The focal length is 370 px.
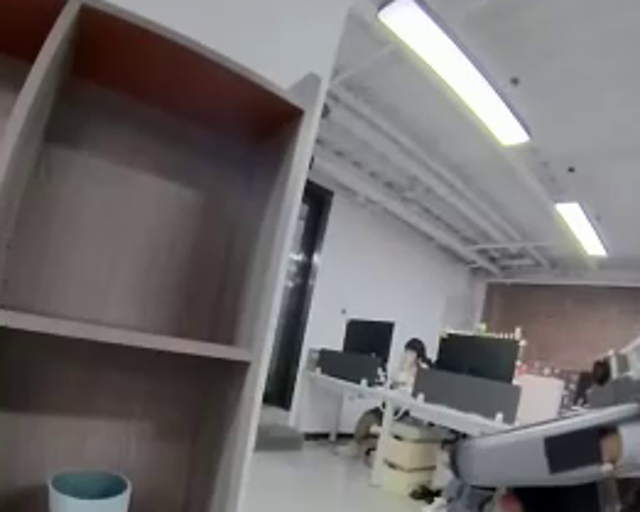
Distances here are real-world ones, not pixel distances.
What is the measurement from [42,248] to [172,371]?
0.207m

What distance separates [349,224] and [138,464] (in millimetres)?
3718

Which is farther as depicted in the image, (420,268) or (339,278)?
(420,268)

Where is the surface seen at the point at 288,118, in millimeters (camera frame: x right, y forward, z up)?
(-36, 438, 161)

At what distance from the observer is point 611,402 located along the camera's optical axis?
0.596 ft

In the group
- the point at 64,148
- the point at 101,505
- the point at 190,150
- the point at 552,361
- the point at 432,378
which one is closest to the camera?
the point at 101,505

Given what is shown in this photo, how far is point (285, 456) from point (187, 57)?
3145 mm

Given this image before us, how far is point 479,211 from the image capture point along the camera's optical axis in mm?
3868

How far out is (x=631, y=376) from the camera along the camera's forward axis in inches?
6.81

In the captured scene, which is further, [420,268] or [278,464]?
[420,268]

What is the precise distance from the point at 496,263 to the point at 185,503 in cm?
527.5

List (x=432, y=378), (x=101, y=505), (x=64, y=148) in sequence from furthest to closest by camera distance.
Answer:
1. (x=432, y=378)
2. (x=64, y=148)
3. (x=101, y=505)

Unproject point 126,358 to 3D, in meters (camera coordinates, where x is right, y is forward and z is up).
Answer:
(-0.230, 0.395, -0.112)

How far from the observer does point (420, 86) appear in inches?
99.74

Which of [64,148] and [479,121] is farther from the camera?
[479,121]

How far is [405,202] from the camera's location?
161.93 inches

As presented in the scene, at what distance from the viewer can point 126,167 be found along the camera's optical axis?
0.418 m

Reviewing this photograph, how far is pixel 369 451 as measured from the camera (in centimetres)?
326.5

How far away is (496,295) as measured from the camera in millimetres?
5121

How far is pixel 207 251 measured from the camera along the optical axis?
0.467 metres

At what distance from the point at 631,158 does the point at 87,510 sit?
3525 mm

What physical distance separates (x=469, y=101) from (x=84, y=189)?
2.026 meters

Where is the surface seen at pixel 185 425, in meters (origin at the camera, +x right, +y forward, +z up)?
(-0.177, 0.423, -0.211)
